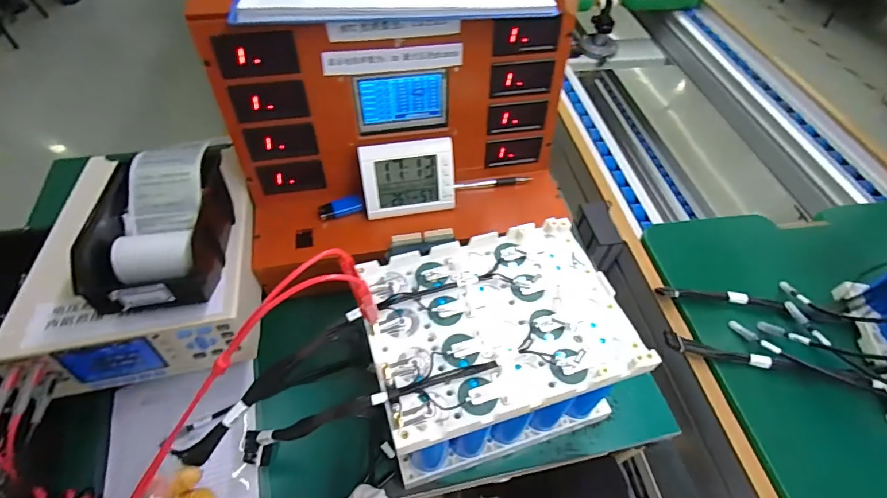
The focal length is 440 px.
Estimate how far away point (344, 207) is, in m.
0.559
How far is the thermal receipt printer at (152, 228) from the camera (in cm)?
46.8
